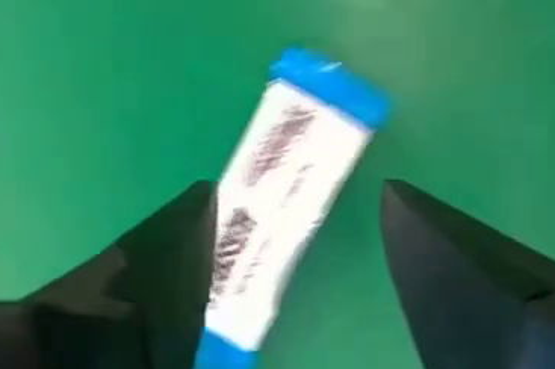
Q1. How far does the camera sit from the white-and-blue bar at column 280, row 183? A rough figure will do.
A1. 14 cm.

